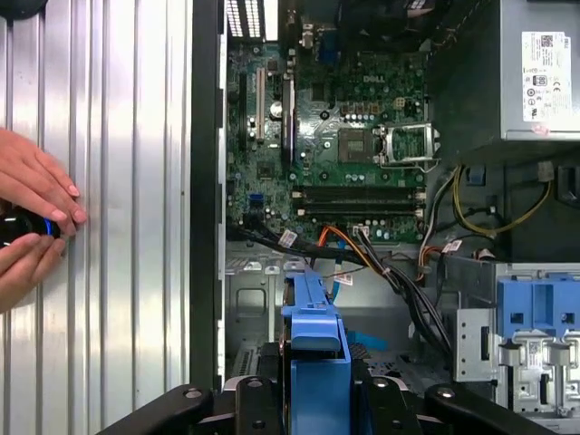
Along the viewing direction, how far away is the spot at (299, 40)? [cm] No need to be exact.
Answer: Around 42 cm.
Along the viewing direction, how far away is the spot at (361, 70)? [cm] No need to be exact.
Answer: Around 44 cm.
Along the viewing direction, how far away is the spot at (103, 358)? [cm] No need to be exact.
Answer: Around 45 cm.
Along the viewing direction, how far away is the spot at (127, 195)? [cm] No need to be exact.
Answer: Around 46 cm.
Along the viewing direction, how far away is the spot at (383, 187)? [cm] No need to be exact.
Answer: Around 44 cm.
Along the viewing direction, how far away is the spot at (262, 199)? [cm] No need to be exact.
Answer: Around 43 cm.
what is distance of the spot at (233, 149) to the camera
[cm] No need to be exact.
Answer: About 44 cm.
